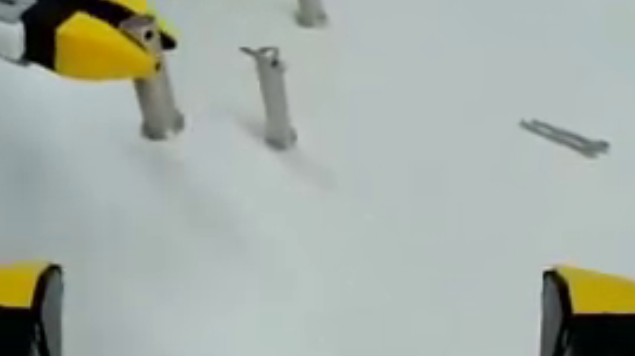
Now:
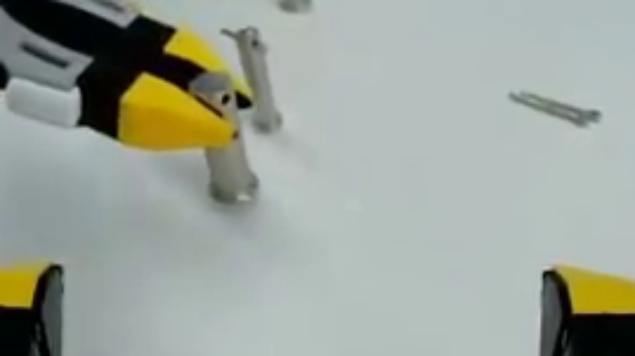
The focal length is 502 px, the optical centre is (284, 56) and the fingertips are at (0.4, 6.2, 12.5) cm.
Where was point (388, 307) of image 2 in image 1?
[392, 322]
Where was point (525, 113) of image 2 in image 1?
[534, 141]
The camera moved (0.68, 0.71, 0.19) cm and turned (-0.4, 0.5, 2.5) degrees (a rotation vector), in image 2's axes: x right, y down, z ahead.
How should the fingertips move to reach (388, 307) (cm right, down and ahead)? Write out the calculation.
Match in image 1: (392, 322)
Lens distortion: too large to triangulate
Estimated depth ≈ 18.2 cm
Right of the camera ≈ 4.2 cm
Down from the camera ≈ 10.2 cm
Offset = (right, down, depth) - fingertips = (4.2, 10.2, 18.2) - (0.4, 6.2, 12.5) = (3.8, 4.0, 5.7) cm
Between the fingers? no
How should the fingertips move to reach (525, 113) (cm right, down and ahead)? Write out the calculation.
Match in image 1: (534, 141)
Lens distortion: too large to triangulate
Estimated depth ≈ 26.4 cm
Right of the camera ≈ 13.9 cm
Down from the camera ≈ 3.3 cm
Offset = (right, down, depth) - fingertips = (13.9, 3.3, 26.4) - (0.4, 6.2, 12.5) = (13.5, -2.9, 13.9) cm
Between the fingers? no
